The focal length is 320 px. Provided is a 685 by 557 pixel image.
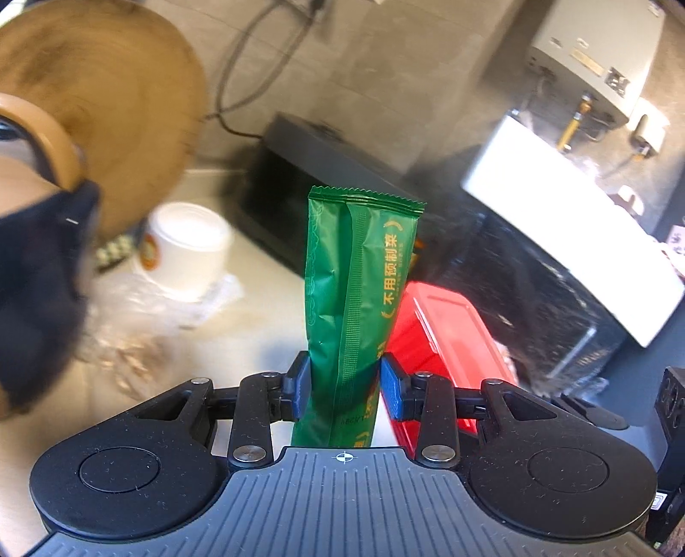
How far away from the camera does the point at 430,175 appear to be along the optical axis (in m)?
0.90

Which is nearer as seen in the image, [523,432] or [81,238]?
[523,432]

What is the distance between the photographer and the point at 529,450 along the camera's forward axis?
0.182 ft

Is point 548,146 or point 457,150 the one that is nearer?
point 548,146

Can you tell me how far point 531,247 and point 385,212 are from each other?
1.741ft

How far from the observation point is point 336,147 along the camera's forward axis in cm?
47.0

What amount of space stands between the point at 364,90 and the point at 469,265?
1.655ft

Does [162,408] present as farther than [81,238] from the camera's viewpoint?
No

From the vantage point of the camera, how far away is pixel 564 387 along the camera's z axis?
1.865 ft

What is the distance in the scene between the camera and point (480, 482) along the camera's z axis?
4.9 centimetres

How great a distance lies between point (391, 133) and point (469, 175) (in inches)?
10.98

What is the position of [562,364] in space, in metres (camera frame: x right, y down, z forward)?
(0.469, 0.174, 0.554)

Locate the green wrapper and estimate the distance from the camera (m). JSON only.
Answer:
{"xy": [358, 295], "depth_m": 0.116}

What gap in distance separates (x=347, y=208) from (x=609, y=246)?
1.967 feet

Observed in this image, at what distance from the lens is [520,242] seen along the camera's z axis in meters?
0.53

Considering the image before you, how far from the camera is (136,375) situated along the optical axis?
9.40 inches

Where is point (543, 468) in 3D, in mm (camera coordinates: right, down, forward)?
(42, 39, 49)

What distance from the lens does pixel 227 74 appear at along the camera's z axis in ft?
1.52
